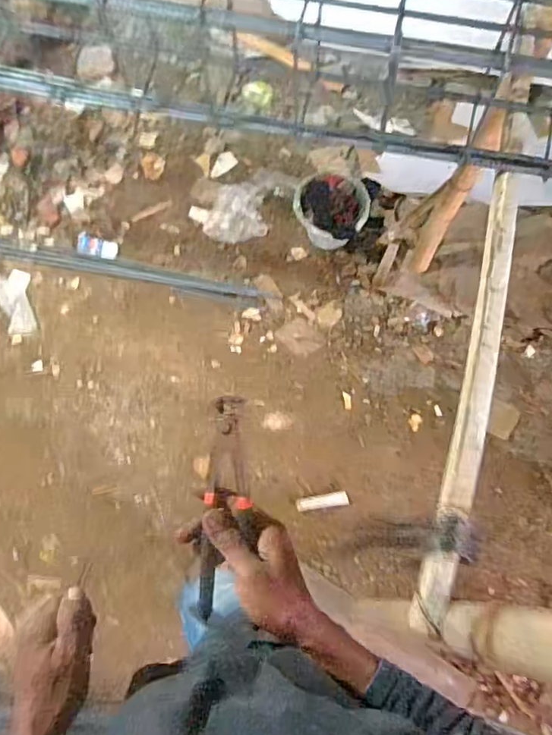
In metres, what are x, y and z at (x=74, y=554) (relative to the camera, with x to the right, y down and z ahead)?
(-0.544, 0.504, 1.402)

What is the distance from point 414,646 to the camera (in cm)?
130.3

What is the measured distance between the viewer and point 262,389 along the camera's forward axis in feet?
5.274

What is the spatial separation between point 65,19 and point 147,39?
300 mm

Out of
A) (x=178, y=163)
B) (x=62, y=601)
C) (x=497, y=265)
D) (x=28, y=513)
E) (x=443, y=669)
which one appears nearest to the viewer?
(x=62, y=601)

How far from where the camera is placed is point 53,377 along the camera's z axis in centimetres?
162.3

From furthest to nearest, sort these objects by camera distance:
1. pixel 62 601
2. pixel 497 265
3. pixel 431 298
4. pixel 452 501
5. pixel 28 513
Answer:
pixel 431 298, pixel 28 513, pixel 497 265, pixel 452 501, pixel 62 601

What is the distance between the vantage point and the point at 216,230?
1884mm

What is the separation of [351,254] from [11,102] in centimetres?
138.1

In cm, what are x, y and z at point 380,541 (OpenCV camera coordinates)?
(27.9, 46.9, 137.0)

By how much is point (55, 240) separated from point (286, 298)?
792 mm

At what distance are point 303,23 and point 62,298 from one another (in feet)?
4.508

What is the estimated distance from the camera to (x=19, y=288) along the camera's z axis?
68.35 inches

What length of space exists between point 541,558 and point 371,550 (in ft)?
1.709

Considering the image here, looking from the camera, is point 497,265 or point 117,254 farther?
point 117,254

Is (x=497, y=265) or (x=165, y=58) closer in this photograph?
(x=497, y=265)

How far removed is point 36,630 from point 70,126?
2024 mm

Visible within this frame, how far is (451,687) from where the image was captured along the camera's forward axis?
1242 mm

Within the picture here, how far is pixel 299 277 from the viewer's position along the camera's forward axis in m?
1.824

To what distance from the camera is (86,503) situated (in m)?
1.466

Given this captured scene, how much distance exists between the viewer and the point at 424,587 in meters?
0.729

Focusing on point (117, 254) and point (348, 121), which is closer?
point (117, 254)

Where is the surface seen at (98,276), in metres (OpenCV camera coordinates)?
(-0.575, -0.290, 1.778)
